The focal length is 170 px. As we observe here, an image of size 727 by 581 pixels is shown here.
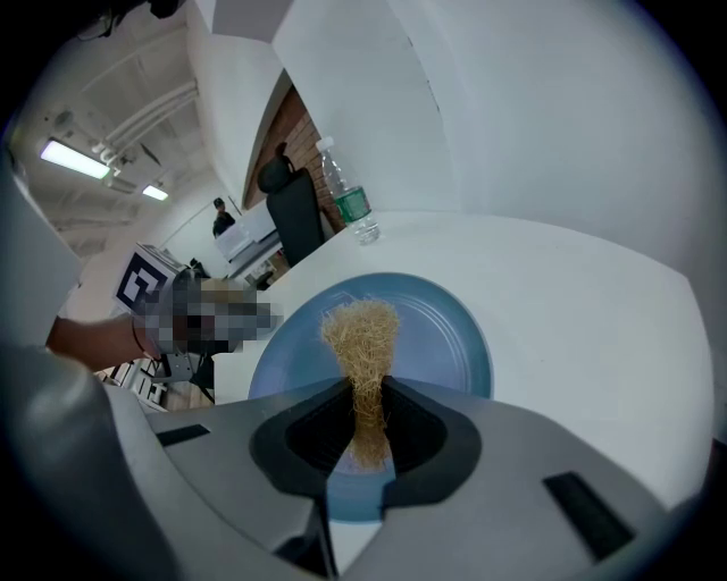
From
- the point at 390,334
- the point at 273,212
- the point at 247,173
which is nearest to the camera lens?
the point at 390,334

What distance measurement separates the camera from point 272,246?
101.2 centimetres

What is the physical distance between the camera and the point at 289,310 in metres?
0.31

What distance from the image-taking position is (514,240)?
0.689 ft

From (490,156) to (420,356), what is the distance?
0.34 meters

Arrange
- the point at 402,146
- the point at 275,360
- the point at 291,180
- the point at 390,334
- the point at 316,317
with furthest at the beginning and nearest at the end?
the point at 291,180, the point at 402,146, the point at 316,317, the point at 275,360, the point at 390,334

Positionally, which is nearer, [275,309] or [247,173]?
[275,309]

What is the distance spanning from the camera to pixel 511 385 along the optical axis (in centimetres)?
10.5

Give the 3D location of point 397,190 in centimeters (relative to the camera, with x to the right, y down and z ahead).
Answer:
(7.5, -26.8, 41.2)

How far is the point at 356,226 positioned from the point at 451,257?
0.20 metres

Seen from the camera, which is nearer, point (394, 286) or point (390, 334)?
point (390, 334)

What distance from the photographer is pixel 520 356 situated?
0.379ft

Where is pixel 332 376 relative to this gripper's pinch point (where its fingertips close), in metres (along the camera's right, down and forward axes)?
(-0.034, 0.042, 0.073)

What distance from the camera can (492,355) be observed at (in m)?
0.13

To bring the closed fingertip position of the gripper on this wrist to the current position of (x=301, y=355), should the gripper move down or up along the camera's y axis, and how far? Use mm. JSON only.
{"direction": "down", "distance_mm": 33}

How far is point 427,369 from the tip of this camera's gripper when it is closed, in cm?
7.2

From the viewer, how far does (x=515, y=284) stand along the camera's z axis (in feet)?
0.54

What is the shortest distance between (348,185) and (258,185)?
2.603 ft

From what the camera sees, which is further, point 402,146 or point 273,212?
point 273,212

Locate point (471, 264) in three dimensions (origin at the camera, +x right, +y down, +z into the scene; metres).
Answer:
(0.141, -0.036, 0.213)

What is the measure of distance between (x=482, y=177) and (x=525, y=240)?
0.14 metres

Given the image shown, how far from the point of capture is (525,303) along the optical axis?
14.3 cm

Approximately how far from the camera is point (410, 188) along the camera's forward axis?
381 mm

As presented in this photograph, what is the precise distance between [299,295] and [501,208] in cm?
43.1

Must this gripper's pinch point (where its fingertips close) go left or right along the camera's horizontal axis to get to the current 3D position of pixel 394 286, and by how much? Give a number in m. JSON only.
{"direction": "right", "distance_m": 0.039}

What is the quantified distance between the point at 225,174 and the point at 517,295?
12.905 feet

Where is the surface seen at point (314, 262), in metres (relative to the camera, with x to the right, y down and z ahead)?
(-0.138, -0.074, 0.421)
